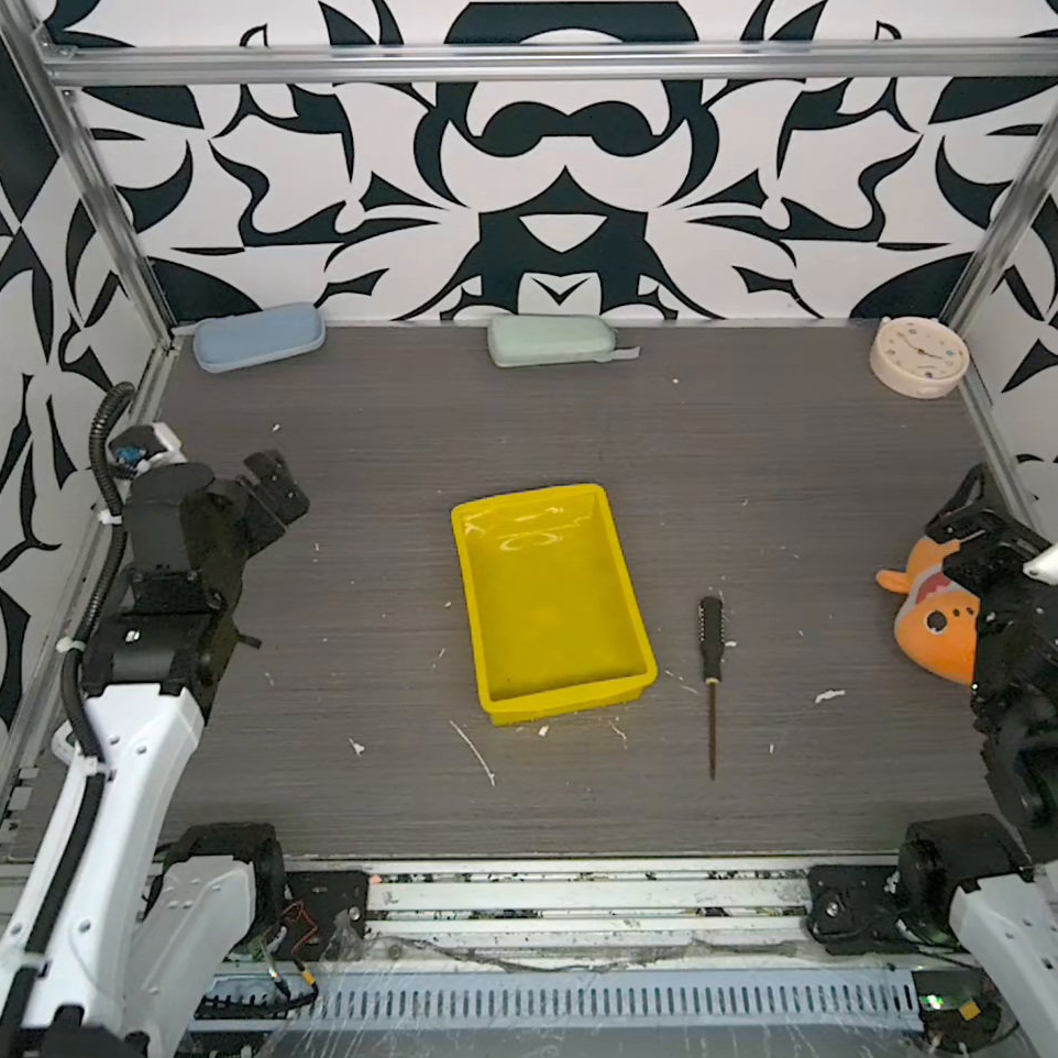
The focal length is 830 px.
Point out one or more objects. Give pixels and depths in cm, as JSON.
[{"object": "black handled screwdriver", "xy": [709, 618], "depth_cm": 92.3}, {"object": "pink round clock", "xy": [917, 356], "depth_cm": 116.5}, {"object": "green eyeglass case", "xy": [513, 342], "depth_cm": 117.1}, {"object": "yellow plastic bin", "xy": [554, 624], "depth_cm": 93.0}]
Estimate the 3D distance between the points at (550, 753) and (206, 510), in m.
0.455
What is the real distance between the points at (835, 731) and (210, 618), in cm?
64.6
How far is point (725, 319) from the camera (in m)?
1.278
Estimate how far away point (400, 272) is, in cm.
121.4
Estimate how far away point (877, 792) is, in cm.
81.9
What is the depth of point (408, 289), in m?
1.243
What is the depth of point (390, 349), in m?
1.242
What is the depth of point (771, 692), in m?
0.891
